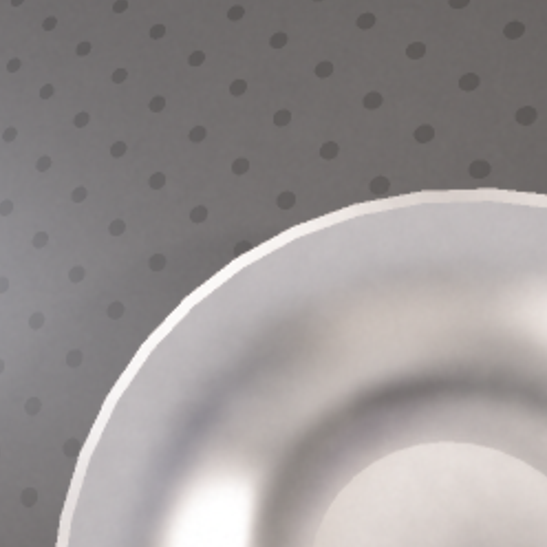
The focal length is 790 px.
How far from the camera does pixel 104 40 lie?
286 millimetres

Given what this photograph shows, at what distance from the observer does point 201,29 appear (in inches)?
10.88

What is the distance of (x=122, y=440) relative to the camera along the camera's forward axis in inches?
7.50

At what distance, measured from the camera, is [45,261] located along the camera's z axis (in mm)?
263

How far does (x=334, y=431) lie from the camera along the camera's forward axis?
21.2 cm

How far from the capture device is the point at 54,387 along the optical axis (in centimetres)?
24.6

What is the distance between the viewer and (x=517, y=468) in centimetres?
19.9
